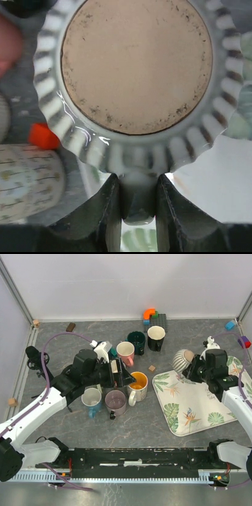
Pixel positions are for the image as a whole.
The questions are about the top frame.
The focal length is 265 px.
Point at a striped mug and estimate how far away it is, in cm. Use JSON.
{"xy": [137, 66], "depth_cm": 10.3}
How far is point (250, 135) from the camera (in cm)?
24.1
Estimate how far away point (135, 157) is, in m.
0.111
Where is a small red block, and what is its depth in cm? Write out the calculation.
Pixel: (42, 135)
Endpoints: (44, 123), (44, 149)
Size in pixels = 149 - 123 = 26 px
True size ≈ 3.2 cm
Depth = focal length · true size / size in pixels = 265 · 3.2 / 26 = 32.6 cm
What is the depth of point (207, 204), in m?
0.260
